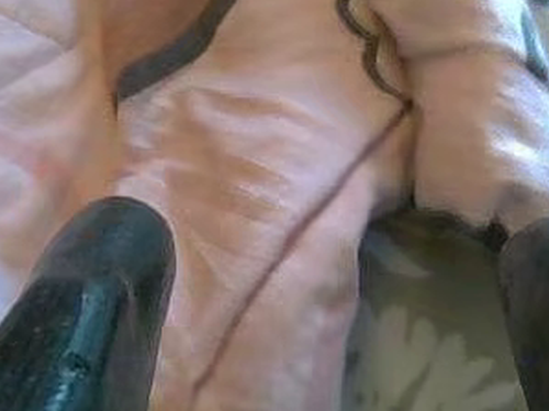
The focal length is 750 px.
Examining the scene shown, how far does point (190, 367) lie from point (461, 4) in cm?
12.0

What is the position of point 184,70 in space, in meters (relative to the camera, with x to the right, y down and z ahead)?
(-0.028, -0.042, 0.236)

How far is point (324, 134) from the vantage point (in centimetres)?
20.7

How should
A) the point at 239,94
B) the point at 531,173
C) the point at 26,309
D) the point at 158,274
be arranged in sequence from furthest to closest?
the point at 239,94 > the point at 531,173 > the point at 158,274 > the point at 26,309

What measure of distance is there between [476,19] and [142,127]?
10.4 cm

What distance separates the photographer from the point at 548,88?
0.21 m

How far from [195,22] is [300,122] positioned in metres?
0.06

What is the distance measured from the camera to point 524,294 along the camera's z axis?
3.78 inches

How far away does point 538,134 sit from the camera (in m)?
0.20

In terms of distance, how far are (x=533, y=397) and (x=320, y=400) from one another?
0.11 m

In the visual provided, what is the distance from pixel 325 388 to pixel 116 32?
137mm

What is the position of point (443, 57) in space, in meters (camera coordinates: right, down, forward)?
(0.046, -0.040, 0.201)

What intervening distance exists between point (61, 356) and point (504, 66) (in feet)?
0.53

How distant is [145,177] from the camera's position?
0.22 metres

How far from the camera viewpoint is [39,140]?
24.4 cm

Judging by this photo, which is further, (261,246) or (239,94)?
(239,94)

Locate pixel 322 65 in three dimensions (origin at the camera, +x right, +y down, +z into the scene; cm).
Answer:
(1.4, -4.1, 22.0)

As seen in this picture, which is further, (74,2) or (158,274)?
(74,2)

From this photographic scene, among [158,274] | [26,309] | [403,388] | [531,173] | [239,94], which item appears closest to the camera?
[26,309]

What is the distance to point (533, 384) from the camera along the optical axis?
0.302 ft

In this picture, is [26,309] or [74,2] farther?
[74,2]

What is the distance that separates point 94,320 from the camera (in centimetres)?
6.9

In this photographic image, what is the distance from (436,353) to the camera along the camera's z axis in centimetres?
26.2
